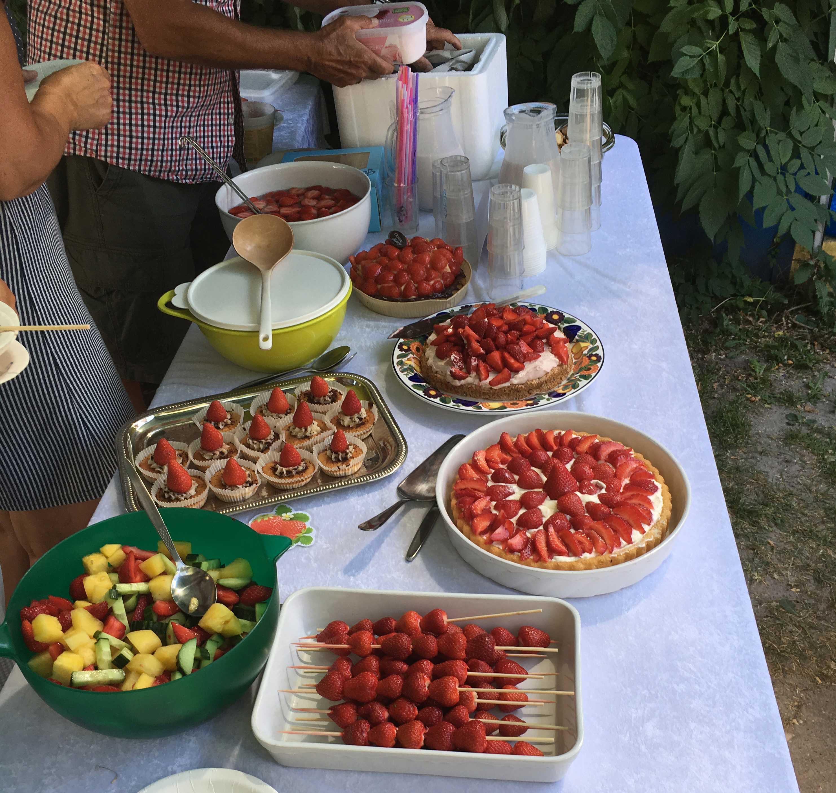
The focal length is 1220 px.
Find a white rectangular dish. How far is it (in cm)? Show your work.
Location: (421, 759)
Opposite edges: (263, 682), (579, 689)
Apparent size = √((579 - 263)² + (689 - 682)²) = 316 px
Real size ≈ 34.0 cm
Distance = focal length × real size / apparent size = 1220 × 34.0 / 316 = 131.3 cm
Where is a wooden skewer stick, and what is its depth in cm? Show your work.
Location: (341, 734)
Opposite edges: (278, 732), (552, 742)
Apparent size = √((552 - 278)² + (742 - 732)²) = 274 px
Real size ≈ 28.5 cm
Distance = focal length × real size / apparent size = 1220 × 28.5 / 274 = 126.9 cm
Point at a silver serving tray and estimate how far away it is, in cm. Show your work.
Location: (267, 495)
Opposite edges: (116, 444), (405, 439)
Apparent size = √((405 - 116)² + (444 - 439)²) = 289 px
Real size ≈ 40.1 cm
Distance = focal length × real size / apparent size = 1220 × 40.1 / 289 = 169.3 cm
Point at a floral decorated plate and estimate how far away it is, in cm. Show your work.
Location: (566, 389)
Opposite edges: (395, 374), (603, 358)
Apparent size = √((603 - 395)² + (374 - 358)²) = 209 px
Real size ≈ 30.3 cm
Distance = focal length × real size / apparent size = 1220 × 30.3 / 209 = 176.9 cm
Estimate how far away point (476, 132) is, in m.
2.360
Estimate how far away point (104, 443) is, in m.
1.965
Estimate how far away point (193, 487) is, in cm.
159.4
